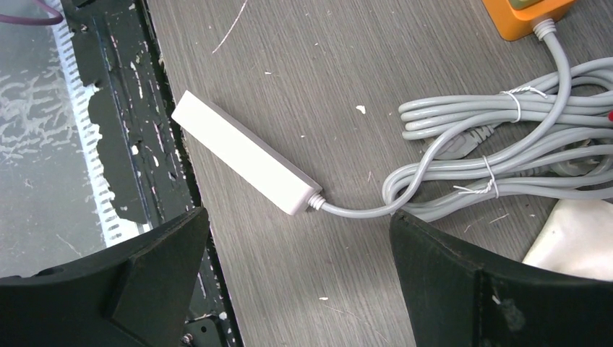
1. Please compare the spot at 40,283 and the spot at 241,186 and say which is nearer to the camera.
a) the spot at 241,186
b) the spot at 40,283
b)
2. What's the range from the camera to the spot at 309,29?
a) 31.8 centimetres
b) 58.8 centimetres
a)
3. I need the actual distance from the spot at 578,198 to the spot at 86,280, not the on-screen one.
a) 29.8 centimetres
b) 13.9 centimetres
a)
4. So how far away from us is the spot at 86,280 in this picture?
a) 1.3 centimetres
b) 2.3 centimetres
c) 6.8 centimetres
d) 3.9 centimetres
c)
5. Estimate how far from the lens the spot at 392,142 is.
a) 47.6 centimetres
b) 78.3 centimetres
c) 17.6 centimetres
d) 29.0 centimetres
d)
6. Of the spot at 122,102 and the spot at 578,198, which lies nearer to the camera?
a) the spot at 122,102
b) the spot at 578,198
b)
